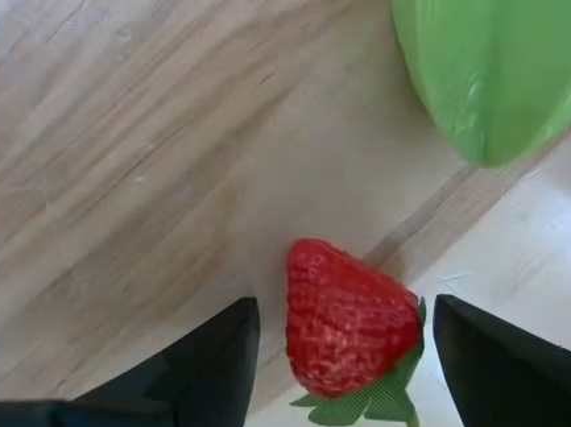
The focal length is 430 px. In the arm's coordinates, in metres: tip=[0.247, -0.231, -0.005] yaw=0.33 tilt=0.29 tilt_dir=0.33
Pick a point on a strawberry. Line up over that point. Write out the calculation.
Strawberry: at (342, 320)
Going straight down, the gripper lands at: (342, 316)
Error right in the image ≈ -0.006 m
Error up in the image ≈ 0.007 m
Image right, in the arm's axes = (cos(yaw), sin(yaw)) = (cos(0.33), sin(0.33)) = (0.946, 0.324)
Image up, in the arm's axes = (-sin(yaw), cos(yaw)) = (-0.324, 0.946)
Move = error right * image right + error up * image up = -0.006 * (0.946, 0.324) + 0.007 * (-0.324, 0.946) = (-0.008, 0.005) m
New position = tip + move = (0.247, -0.231) + (-0.008, 0.005) = (0.239, -0.226) m
Length of the move = sqrt((-0.008)^2 + 0.005^2) = 0.009 m
Lined up before moving (within 0.02 m)? 0.009 < 0.02, so yes
